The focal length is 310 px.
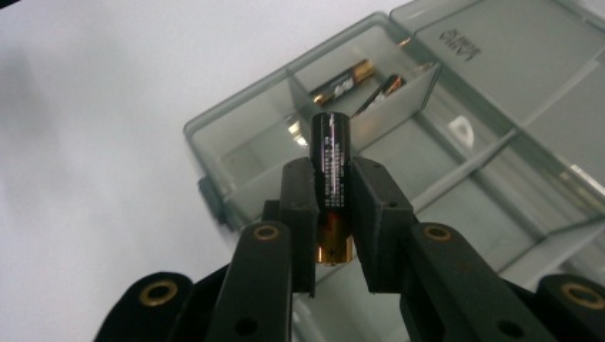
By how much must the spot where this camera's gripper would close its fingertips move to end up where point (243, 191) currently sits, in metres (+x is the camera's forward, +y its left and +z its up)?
(0.031, 0.036, -0.003)

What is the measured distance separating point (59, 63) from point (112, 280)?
186 millimetres

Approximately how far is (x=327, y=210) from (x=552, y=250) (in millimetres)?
125

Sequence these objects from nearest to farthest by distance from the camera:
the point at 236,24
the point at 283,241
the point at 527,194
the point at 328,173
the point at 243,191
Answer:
the point at 283,241 → the point at 328,173 → the point at 243,191 → the point at 527,194 → the point at 236,24

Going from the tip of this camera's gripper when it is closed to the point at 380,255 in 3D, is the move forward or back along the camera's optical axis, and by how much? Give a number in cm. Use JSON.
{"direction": "back", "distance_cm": 4.1}

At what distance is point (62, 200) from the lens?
0.652ft

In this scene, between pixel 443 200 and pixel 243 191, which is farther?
pixel 443 200

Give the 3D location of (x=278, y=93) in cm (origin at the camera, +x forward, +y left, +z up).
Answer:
(17.9, 1.3, 4.5)

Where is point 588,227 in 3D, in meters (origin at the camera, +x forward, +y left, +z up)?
(0.128, -0.119, -0.024)

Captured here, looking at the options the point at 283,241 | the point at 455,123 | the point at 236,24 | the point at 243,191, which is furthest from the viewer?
the point at 236,24

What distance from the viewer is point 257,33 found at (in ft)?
0.768

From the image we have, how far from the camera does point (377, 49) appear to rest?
0.199 m

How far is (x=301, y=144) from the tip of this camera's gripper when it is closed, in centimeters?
8.4

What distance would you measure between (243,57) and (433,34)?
0.428 ft

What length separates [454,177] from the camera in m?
0.140

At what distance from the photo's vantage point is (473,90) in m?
0.151

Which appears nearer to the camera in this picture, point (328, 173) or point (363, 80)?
point (328, 173)

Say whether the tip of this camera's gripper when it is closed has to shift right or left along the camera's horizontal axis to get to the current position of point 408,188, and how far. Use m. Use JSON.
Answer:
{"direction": "right", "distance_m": 0.051}

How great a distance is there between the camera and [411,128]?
188 millimetres

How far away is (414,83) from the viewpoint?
0.154 metres

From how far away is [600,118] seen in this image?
178 millimetres

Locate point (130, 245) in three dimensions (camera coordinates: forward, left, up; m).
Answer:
(0.182, 0.101, -0.044)

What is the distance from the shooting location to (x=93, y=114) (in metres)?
0.223

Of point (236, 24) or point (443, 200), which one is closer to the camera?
point (443, 200)

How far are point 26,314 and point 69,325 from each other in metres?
0.028

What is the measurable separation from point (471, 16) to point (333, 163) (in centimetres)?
18.9

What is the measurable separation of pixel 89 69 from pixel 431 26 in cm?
25.5
